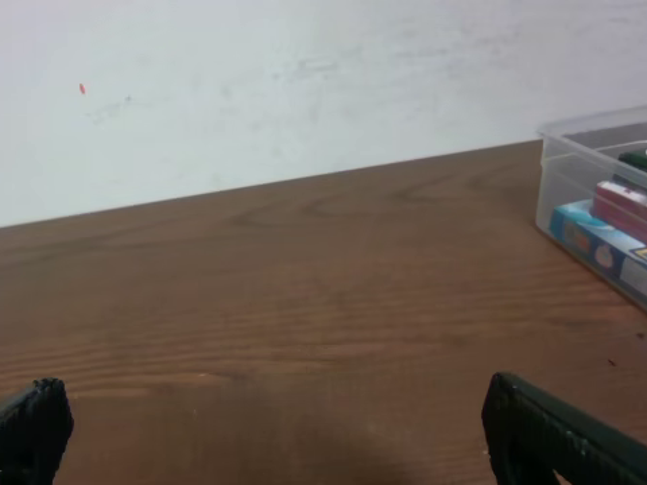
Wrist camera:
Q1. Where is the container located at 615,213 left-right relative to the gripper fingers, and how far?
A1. 28.4 cm right

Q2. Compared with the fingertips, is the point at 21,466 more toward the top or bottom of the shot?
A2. bottom

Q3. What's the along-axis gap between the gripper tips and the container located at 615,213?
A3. ~25.7 cm

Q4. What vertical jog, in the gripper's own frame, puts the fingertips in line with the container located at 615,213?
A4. 6.1 cm down

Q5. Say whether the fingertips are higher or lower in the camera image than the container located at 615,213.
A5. lower

